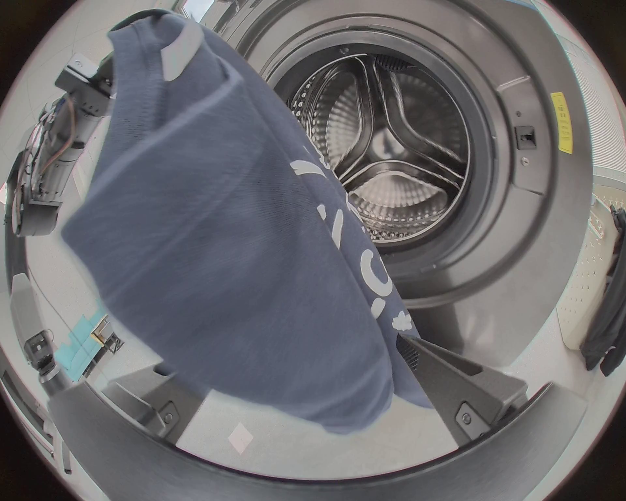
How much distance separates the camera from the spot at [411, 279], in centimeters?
I'd say 22.3 centimeters.

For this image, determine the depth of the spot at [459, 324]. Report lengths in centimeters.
I'd estimate 21.3 centimeters.

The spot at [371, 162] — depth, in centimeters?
Roughly 41.8 centimeters from the viewpoint.

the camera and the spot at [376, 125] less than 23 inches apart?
yes

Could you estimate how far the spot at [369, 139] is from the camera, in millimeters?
The camera is 372 millimeters from the spot at [369, 139].

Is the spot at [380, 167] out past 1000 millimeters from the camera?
no

